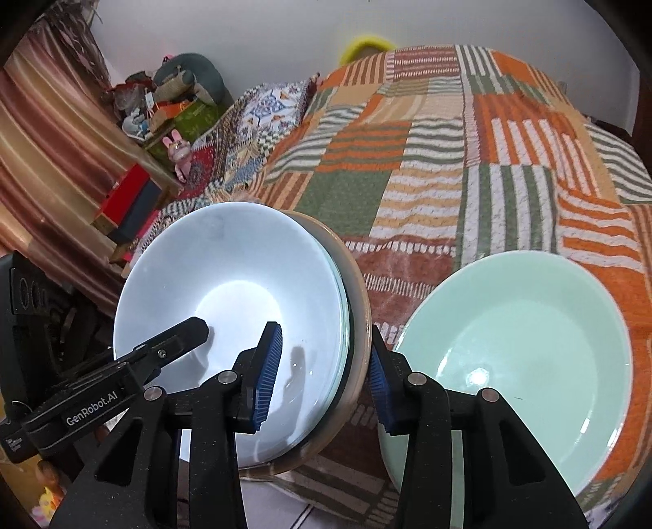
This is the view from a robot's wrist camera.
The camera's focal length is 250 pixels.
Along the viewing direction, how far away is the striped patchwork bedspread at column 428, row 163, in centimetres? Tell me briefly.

Its depth is about 24.8 centimeters.

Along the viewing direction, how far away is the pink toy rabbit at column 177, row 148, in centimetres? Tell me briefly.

Its depth is about 74.9 centimeters.

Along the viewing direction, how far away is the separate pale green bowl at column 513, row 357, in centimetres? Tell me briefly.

Its depth is about 12.2 centimeters.

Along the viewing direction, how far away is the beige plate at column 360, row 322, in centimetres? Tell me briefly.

Its depth is about 10.5 centimeters.

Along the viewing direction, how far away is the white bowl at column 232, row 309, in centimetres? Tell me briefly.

Its depth is about 16.2 centimeters.

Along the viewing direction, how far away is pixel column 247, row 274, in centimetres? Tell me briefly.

Its depth is about 16.2 centimeters.

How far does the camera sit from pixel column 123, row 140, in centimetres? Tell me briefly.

Its depth is about 106.2 centimeters.

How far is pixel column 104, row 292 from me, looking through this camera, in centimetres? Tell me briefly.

Roughly 110.6 centimeters.

